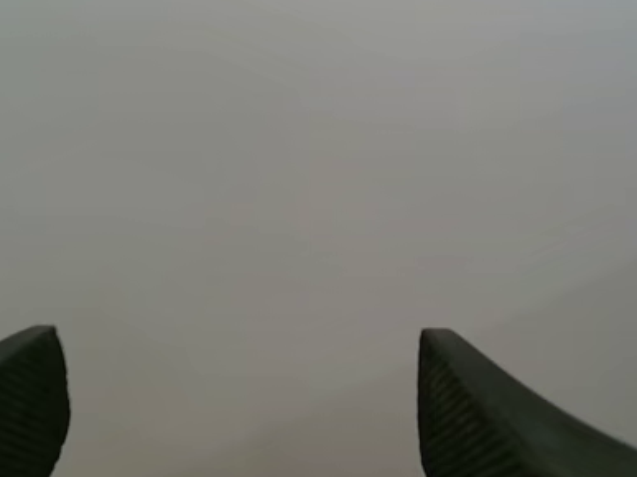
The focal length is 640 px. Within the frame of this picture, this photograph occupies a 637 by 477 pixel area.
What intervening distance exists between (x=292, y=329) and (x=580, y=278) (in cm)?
20.0

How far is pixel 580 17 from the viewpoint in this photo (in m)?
0.345

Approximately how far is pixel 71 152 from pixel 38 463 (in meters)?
0.344

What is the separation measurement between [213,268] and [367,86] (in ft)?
0.556

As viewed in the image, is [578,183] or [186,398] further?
[186,398]

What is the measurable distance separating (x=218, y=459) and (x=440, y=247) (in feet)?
0.884

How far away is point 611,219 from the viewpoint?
399 mm

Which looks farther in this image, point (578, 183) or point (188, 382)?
point (188, 382)

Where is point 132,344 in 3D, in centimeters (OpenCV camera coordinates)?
(-14.1, 8.0, 49.2)

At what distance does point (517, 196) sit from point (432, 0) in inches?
5.25

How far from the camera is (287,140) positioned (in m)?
0.399

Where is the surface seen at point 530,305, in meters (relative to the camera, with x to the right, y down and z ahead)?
(0.143, 0.044, 0.436)

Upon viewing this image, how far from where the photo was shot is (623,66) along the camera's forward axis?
355 mm

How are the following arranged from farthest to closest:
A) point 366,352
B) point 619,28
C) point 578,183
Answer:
point 366,352, point 578,183, point 619,28

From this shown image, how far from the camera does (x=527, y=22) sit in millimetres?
349

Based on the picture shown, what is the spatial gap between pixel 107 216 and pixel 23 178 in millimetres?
63

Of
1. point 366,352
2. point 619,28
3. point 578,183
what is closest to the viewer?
point 619,28

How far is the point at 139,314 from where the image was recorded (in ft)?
1.566

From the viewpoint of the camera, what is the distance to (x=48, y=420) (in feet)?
0.368

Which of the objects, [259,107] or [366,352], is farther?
[366,352]

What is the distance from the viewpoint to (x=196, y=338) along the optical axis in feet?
1.579

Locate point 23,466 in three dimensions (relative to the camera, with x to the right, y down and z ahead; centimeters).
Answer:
(-4.7, 3.6, 10.4)

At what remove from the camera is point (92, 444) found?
1.828ft
